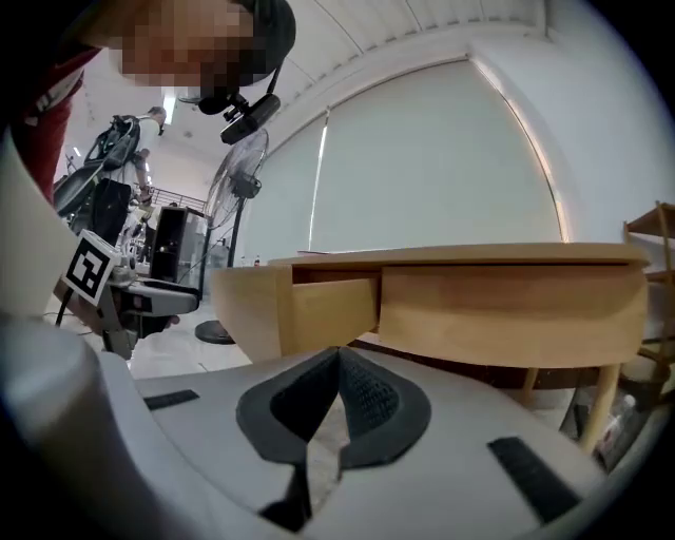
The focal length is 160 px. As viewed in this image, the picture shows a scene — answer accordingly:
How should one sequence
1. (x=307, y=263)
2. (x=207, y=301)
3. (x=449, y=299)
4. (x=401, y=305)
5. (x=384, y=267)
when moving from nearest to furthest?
1. (x=449, y=299)
2. (x=401, y=305)
3. (x=384, y=267)
4. (x=307, y=263)
5. (x=207, y=301)

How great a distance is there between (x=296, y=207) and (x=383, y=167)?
982mm

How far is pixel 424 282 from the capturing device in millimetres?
196

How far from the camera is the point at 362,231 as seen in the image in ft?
3.612

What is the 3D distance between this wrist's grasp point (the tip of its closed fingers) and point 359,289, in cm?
8.7

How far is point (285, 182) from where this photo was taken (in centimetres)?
188.3

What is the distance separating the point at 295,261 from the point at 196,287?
6.881 ft

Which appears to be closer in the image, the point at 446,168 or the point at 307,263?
the point at 307,263

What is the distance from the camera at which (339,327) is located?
6.23 inches

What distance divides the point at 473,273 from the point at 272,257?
1.903 metres

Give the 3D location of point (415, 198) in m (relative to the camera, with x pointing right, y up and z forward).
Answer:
(0.476, 0.431, 0.891)

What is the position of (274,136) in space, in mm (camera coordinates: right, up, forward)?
(-1086, 2221, 2121)

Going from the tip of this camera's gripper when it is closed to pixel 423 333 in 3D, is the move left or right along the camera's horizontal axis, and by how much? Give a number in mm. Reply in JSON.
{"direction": "right", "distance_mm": 120}

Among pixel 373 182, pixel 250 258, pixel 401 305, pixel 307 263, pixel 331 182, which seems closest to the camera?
pixel 401 305

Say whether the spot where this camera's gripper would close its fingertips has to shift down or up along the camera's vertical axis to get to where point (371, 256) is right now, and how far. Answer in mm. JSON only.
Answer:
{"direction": "up", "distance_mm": 68}

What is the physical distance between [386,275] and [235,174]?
120.8 cm

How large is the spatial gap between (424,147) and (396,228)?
63.5 centimetres

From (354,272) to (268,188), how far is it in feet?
8.324

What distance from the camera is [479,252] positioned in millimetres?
131

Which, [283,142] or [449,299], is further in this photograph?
[283,142]

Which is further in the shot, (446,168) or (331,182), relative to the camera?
(331,182)

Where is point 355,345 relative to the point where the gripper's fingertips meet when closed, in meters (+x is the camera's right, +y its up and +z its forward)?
(0.099, -0.369, 0.699)

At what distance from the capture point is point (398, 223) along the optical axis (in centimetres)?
94.8

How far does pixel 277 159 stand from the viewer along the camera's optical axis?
2183mm

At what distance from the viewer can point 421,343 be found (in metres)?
0.188

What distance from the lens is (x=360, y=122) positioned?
4.048 ft

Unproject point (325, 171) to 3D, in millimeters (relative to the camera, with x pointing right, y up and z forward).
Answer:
(-135, 956, 1428)
